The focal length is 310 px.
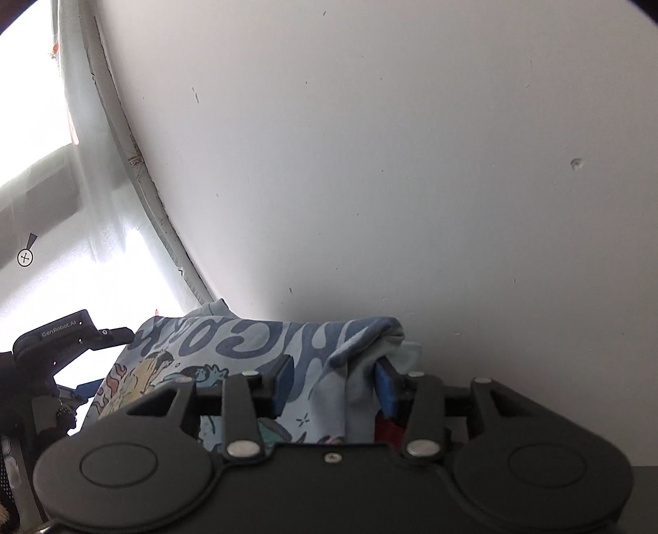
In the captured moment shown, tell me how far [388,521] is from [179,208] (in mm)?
442

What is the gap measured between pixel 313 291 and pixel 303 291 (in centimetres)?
1.4

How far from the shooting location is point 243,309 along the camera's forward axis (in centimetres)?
42.8

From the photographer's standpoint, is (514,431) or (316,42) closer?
(514,431)

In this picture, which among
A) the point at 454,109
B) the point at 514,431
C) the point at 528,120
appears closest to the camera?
the point at 514,431

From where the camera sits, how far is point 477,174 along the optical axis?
0.135 m

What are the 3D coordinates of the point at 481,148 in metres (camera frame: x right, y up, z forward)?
(0.071, 0.066, 0.126)

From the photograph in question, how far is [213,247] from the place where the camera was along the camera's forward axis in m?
0.378

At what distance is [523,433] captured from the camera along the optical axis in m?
0.054

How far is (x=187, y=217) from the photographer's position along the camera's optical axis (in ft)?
1.259

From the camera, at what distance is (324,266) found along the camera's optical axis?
0.843ft

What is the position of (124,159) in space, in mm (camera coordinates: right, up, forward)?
(-329, 194, 367)

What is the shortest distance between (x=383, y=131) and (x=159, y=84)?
0.295 metres

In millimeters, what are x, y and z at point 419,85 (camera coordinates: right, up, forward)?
(42, 99, 126)

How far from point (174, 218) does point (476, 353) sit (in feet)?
1.429

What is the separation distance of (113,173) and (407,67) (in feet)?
1.466

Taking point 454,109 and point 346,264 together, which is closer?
point 454,109

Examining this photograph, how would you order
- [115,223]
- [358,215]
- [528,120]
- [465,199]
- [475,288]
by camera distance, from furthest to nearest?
[115,223] → [358,215] → [475,288] → [465,199] → [528,120]

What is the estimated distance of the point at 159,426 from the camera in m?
0.057

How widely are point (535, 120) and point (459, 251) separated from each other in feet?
0.287

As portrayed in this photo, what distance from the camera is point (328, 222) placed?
22.5cm

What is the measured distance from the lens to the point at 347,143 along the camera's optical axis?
0.175 metres

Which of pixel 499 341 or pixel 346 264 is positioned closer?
pixel 499 341
